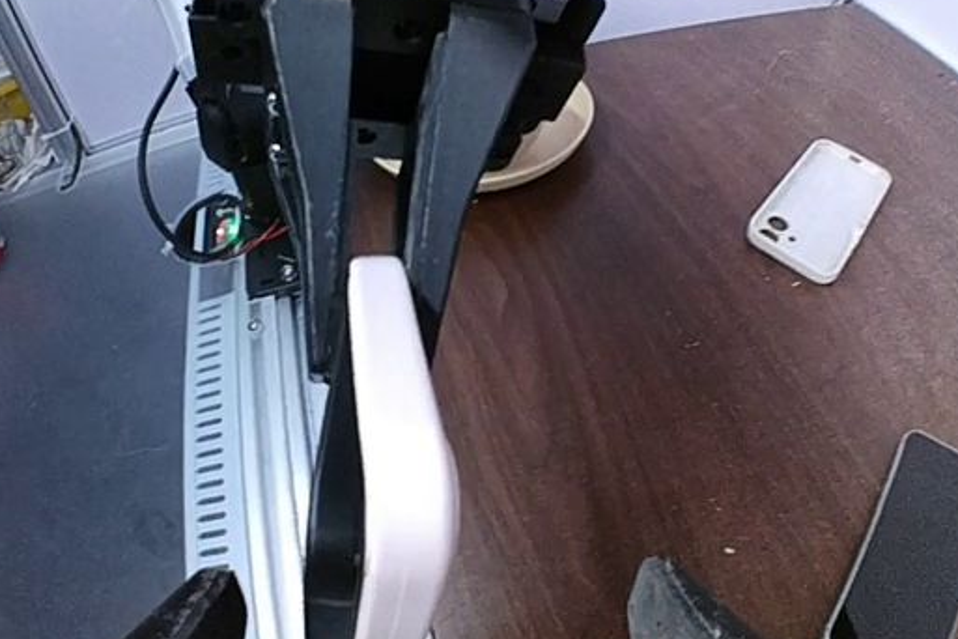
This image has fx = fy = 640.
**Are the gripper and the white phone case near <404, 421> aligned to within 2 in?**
yes

